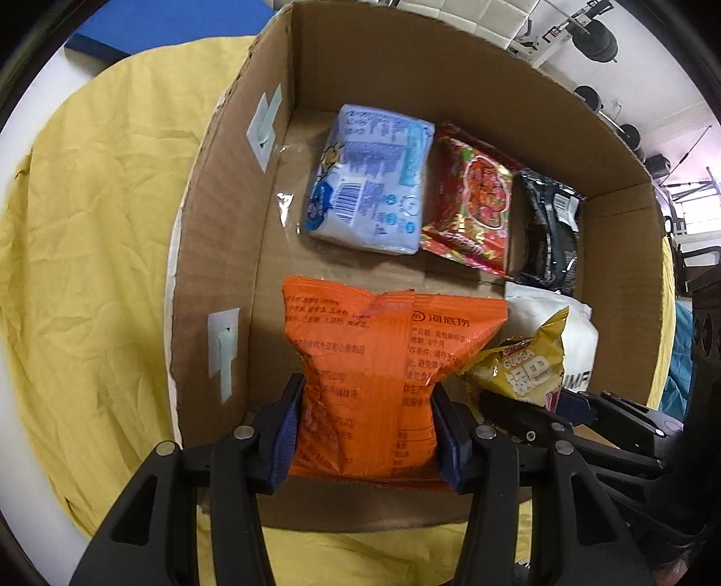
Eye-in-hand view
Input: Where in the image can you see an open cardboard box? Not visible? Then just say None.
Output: [216, 252]
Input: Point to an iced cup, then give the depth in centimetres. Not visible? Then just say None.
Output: None
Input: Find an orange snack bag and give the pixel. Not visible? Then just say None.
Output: [373, 360]
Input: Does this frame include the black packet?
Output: yes
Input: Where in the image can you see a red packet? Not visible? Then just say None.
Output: [473, 203]
